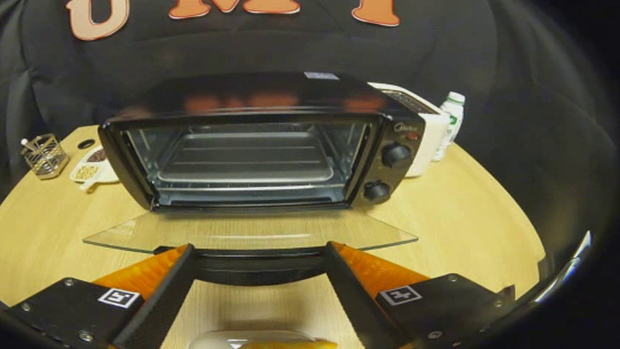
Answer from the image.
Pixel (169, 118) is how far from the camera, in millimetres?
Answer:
212 mm.
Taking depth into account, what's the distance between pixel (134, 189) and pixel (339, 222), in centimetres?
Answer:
29.9 cm.
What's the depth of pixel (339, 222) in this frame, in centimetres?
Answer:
35.5 cm.
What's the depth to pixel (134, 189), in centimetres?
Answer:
27.0 cm.
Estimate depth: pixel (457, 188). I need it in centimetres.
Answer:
44.8 cm.
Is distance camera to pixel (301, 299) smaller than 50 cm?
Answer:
Yes.
